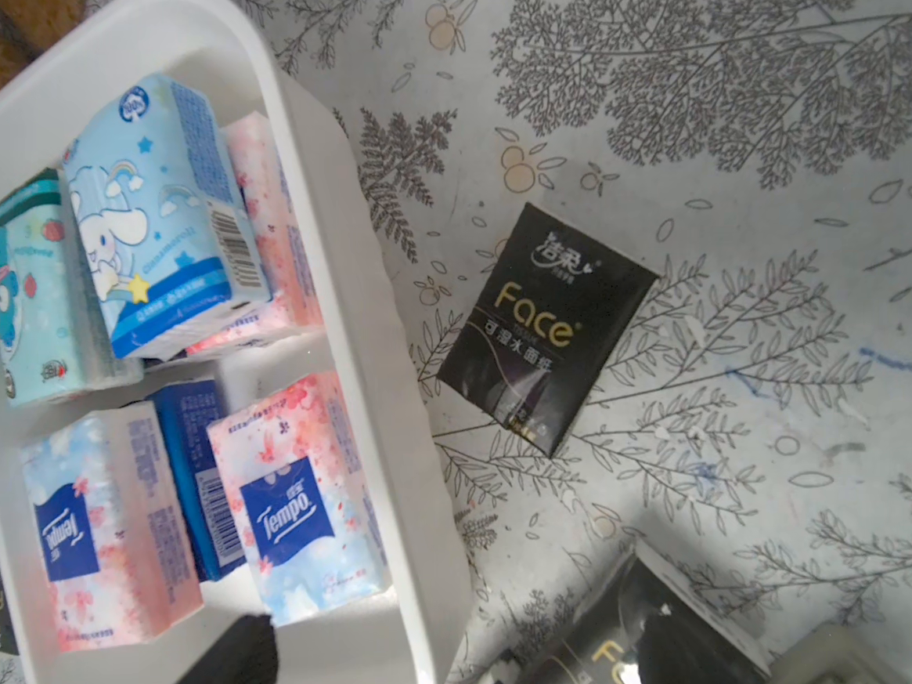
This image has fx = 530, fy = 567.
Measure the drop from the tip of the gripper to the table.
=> around 0.098 m
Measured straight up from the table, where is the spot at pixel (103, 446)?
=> around 0.060 m
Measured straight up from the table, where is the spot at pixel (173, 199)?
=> around 0.063 m
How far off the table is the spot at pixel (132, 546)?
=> around 0.058 m
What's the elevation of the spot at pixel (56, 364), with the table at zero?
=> around 0.063 m
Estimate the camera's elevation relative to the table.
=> around 0.186 m
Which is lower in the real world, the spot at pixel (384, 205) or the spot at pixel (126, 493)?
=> the spot at pixel (384, 205)
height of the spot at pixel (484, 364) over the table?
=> around 0.022 m
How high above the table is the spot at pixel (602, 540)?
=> around 0.000 m
